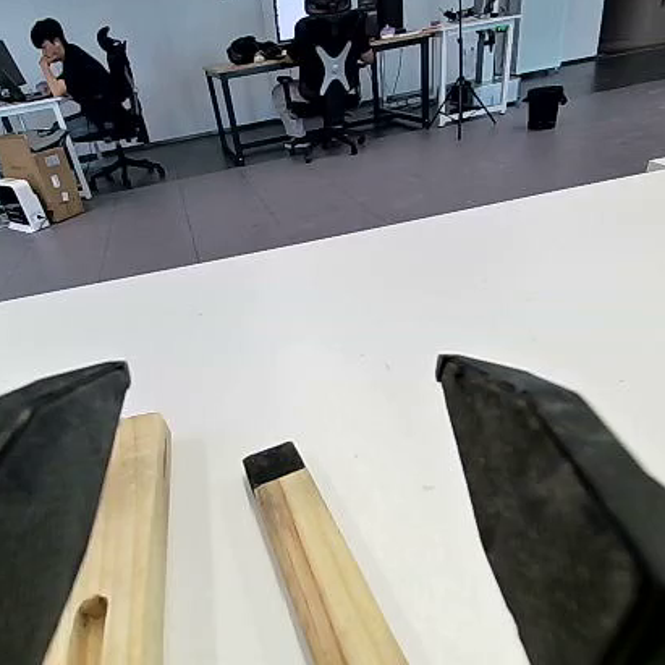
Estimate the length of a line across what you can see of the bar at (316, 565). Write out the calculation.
Physical size ~ 2.7 cm
Opposite edges: (282, 583), (348, 549)
Size in the image = sqrt((348 - 282)**2 + (583 - 549)**2) = 74 px
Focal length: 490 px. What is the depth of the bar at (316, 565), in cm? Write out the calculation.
Distance = focal length * physical size / size in the image = 490 * 2.7 / 74 = 17.9 cm
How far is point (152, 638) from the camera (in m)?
0.162
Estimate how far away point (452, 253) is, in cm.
38.6
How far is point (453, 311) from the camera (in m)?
0.319
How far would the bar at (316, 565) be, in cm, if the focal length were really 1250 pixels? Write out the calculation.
Distance = focal length * physical size / size in the image = 1250 * 2.7 / 74 = 45.6 cm
